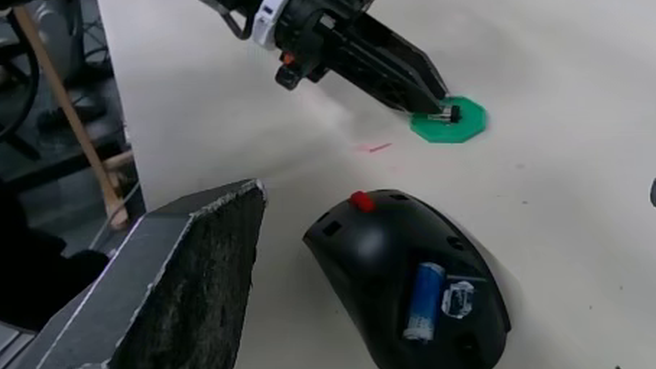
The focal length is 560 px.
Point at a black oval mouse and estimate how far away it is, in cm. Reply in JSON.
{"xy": [370, 242], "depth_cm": 24.3}
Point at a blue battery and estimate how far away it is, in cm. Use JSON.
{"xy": [428, 282], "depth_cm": 22.3}
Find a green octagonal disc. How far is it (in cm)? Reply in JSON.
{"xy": [435, 130], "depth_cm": 33.7}
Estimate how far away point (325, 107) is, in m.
0.37
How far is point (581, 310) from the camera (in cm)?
23.3
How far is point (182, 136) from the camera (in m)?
0.36
